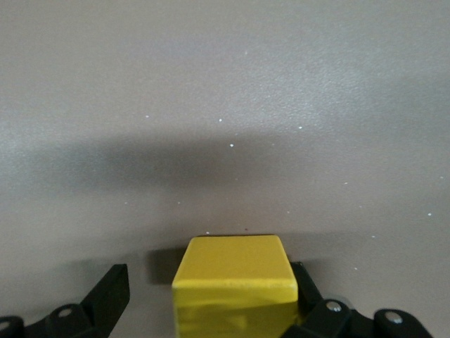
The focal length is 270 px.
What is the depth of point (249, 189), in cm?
15.3
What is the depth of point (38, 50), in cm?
14.5
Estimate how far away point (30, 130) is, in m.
0.151
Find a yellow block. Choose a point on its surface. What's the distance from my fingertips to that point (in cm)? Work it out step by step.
Where the fingertips would meet: pixel (208, 269), depth ≈ 16.4 cm
Yellow block: pixel (235, 286), depth ≈ 11.2 cm
Ahead = object depth - fingertip depth = 11.2 - 16.4 = -5.2 cm
Right of the fingertips ≈ 1.4 cm
Down from the fingertips ≈ -1.2 cm
Straight-line distance = √(ahead² + right² + down²) = √((-5.2)² + 1.4² + (-1.2)²) = 5.5 cm
